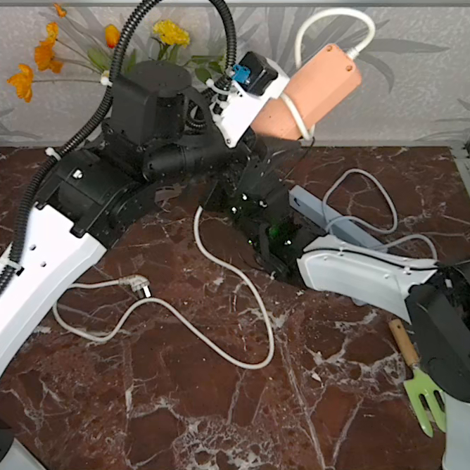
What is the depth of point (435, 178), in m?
1.169
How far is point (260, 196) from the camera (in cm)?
68.8
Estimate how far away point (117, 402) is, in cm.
85.9
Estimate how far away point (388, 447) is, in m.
0.814
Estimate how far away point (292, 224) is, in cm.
74.0
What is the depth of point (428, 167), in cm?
119.6
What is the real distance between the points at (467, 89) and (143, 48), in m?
0.725
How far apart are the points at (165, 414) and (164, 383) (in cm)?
4.9
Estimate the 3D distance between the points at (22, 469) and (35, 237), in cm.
31.3
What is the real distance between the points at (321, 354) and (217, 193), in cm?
35.6
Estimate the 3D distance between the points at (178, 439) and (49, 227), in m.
0.530
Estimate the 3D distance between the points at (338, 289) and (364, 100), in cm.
65.9
